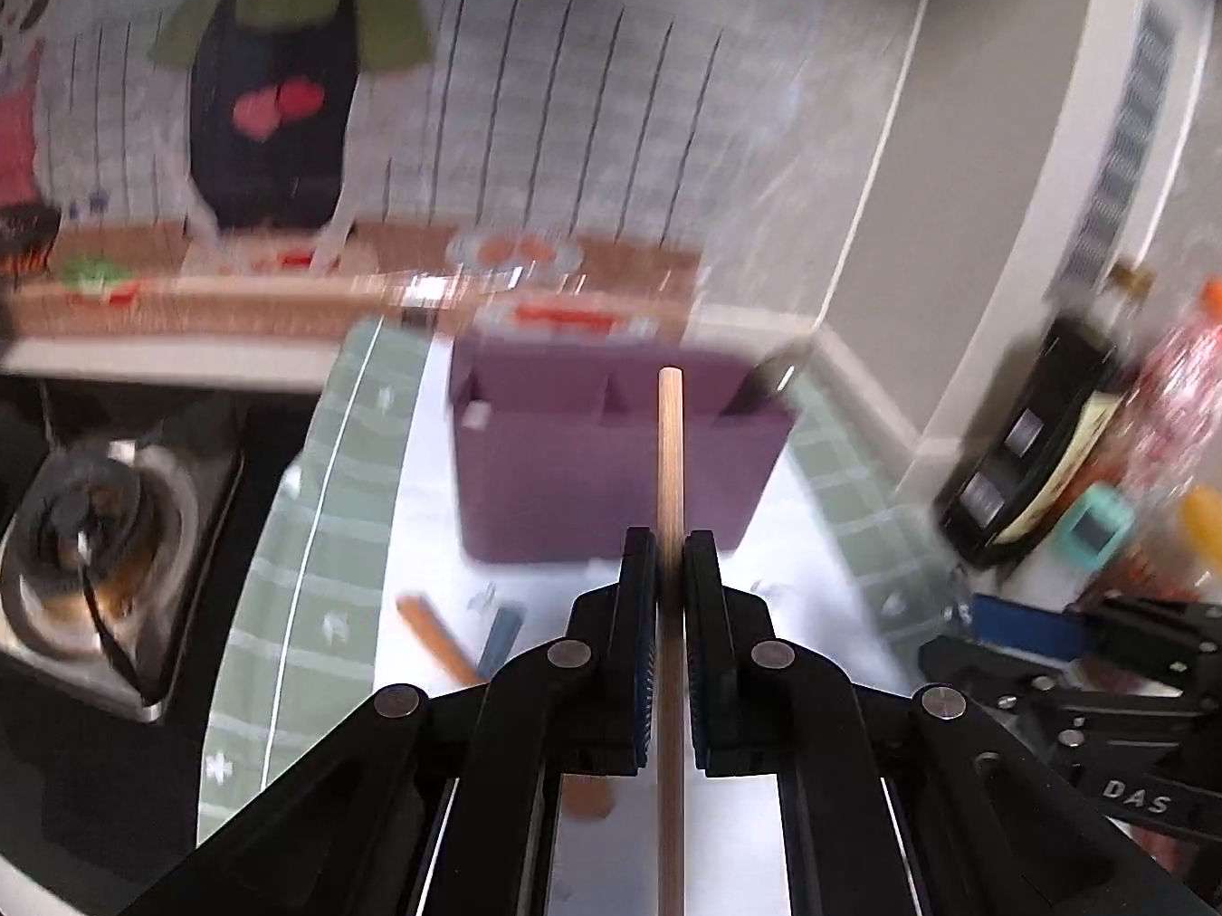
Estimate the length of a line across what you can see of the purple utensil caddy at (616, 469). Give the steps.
True size ≈ 13.4 cm
Opposite edges: (610, 559), (627, 337)
Size in pixels = sqrt((627 - 610)^2 + (559 - 337)^2) = 223 px
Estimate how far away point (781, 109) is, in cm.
43.2
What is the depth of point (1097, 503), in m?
0.30
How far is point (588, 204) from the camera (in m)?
0.45
